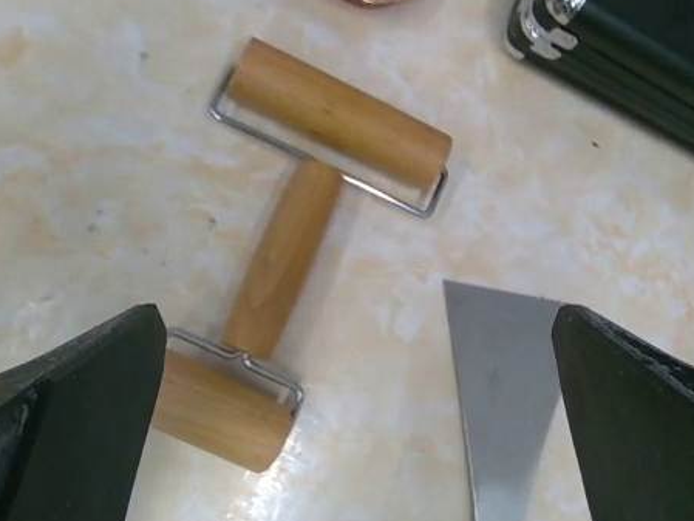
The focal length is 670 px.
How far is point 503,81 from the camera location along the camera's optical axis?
35.4 cm

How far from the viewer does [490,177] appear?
13.67 inches

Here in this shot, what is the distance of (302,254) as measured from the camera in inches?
11.58

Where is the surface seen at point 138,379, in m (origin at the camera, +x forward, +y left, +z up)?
(0.135, 0.041, -0.023)

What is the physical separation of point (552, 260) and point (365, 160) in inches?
4.61

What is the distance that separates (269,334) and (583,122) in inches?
8.32

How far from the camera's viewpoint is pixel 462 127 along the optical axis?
346 mm

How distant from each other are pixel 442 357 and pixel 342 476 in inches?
2.90

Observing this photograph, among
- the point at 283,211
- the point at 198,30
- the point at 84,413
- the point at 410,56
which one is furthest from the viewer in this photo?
the point at 410,56

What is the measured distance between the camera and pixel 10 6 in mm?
299

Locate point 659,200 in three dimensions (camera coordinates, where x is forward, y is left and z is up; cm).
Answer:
(37.0, -17.8, 3.4)

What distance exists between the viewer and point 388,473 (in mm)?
320

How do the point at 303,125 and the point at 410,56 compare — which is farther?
the point at 410,56

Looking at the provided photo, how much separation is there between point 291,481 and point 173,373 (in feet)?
0.262

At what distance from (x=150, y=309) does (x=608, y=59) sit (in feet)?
0.867

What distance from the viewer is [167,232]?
0.306 meters

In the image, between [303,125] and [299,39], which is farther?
[299,39]

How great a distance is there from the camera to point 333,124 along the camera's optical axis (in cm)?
30.4

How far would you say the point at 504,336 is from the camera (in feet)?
1.117

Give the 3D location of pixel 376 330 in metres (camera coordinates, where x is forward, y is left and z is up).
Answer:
(0.325, -0.014, -0.033)

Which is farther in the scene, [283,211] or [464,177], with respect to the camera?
[464,177]

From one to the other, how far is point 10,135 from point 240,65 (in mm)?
105

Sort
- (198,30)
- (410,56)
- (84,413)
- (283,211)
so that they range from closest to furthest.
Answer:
(84,413) → (283,211) → (198,30) → (410,56)
